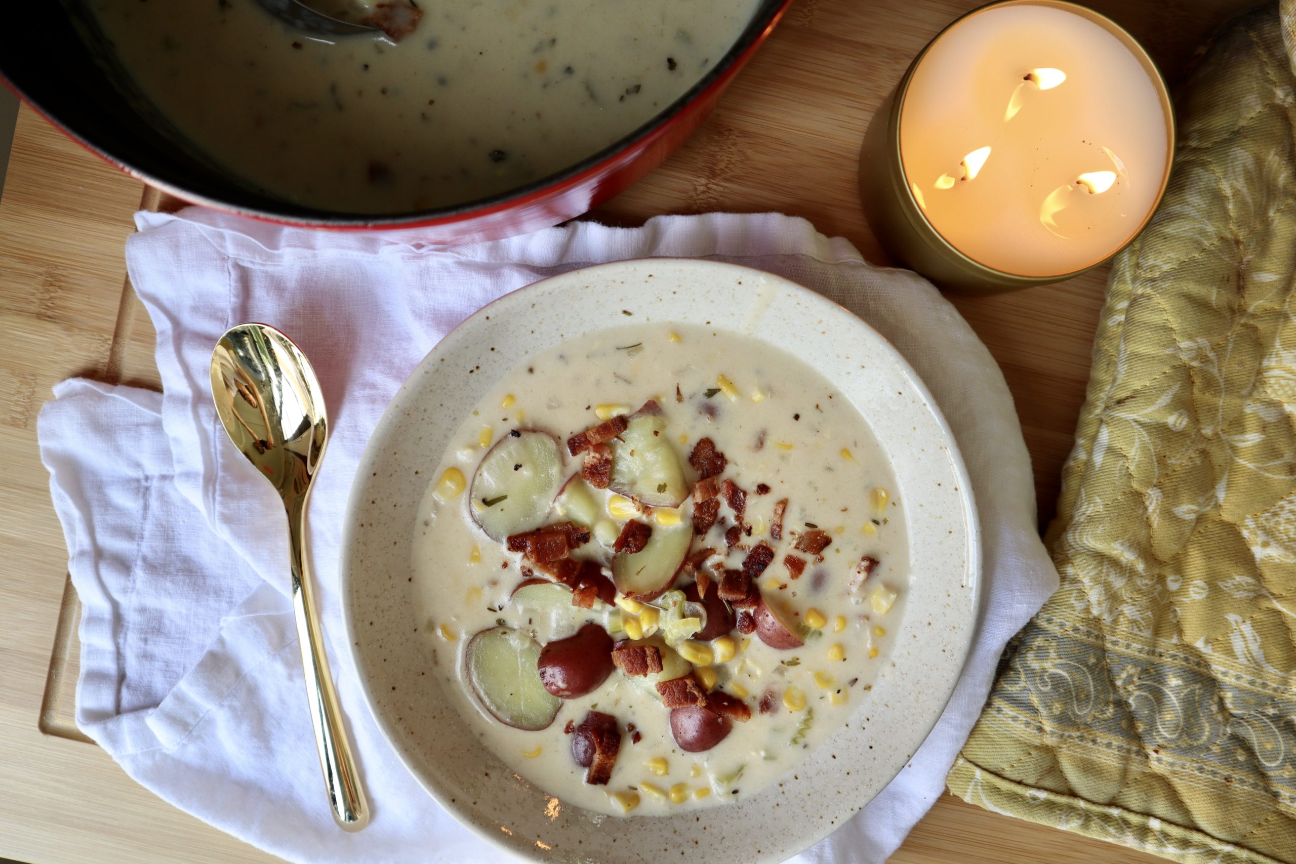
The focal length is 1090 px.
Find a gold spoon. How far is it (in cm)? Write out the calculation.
Location: (289, 464)
Endpoints: (254, 324), (352, 829)
Size in pixels = sqrt((352 - 254)^2 + (829 - 324)^2) = 514 px
True size: about 18.4 cm
Distance = focal length * true size / size in pixels = 1090 * 18.4 / 514 = 39.0 cm
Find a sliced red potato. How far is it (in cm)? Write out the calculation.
Location: (516, 483)
Endpoints: (487, 535), (542, 433)
Size in pixels = sqrt((542 - 487)^2 + (535 - 433)^2) = 116 px
True size: about 4.0 cm
Distance = focal length * true size / size in pixels = 1090 * 4.0 / 116 = 37.6 cm
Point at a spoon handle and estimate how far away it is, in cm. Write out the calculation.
Location: (324, 691)
Endpoints: (288, 509), (350, 830)
Size in pixels = sqrt((350 - 288)^2 + (830 - 509)^2) = 327 px
True size: about 11.7 cm
Distance = focal length * true size / size in pixels = 1090 * 11.7 / 327 = 39.0 cm
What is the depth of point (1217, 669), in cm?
38.2
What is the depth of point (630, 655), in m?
0.38
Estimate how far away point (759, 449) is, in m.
0.38
